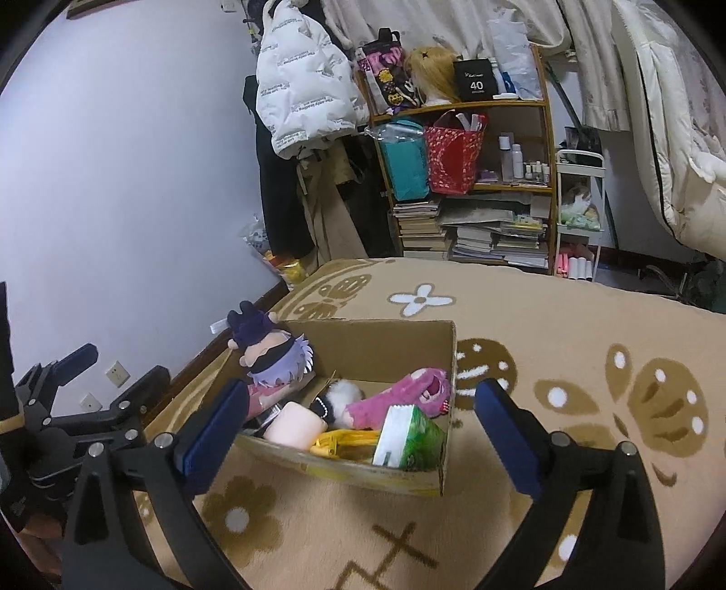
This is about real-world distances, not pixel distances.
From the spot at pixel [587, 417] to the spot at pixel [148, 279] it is 133 cm.
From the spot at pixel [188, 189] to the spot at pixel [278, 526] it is 121 cm.
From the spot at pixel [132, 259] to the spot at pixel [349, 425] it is 110 cm.
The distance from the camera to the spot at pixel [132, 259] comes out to 82 cm.
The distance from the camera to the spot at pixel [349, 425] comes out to 24 cm.
